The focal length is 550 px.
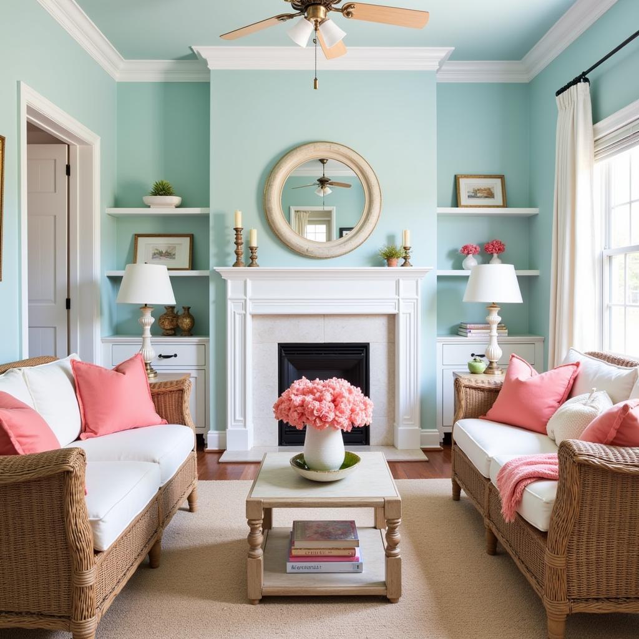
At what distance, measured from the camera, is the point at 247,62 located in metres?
4.12

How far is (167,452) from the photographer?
8.36ft

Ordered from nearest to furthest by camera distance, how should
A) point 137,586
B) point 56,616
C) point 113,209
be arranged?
point 56,616 < point 137,586 < point 113,209

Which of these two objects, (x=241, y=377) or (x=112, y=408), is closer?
(x=112, y=408)

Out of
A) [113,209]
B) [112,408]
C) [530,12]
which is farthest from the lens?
[113,209]

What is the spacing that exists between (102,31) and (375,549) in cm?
380

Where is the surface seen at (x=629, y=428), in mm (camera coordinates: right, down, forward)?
(1086, 382, 1912)

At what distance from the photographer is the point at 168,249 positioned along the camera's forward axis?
14.8 ft

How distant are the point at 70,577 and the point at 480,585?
158 cm

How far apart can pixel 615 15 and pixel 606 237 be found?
130 cm

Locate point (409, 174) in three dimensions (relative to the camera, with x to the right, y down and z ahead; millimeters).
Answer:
(693, -1122, 4219)

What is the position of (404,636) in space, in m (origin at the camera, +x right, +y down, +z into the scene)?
(0.30, 1.11, 1.91)

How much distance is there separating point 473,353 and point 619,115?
6.36 ft

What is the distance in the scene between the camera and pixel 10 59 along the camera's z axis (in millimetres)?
2867

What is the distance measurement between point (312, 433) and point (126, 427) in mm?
1104

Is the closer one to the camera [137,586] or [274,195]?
[137,586]

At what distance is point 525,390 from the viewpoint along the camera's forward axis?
9.36ft

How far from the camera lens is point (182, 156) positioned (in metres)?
4.51

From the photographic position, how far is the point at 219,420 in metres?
4.29

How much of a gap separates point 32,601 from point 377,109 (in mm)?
3777

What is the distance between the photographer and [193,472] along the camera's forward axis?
3066mm

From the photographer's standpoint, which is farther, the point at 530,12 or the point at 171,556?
the point at 530,12

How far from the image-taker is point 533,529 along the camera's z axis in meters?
1.99
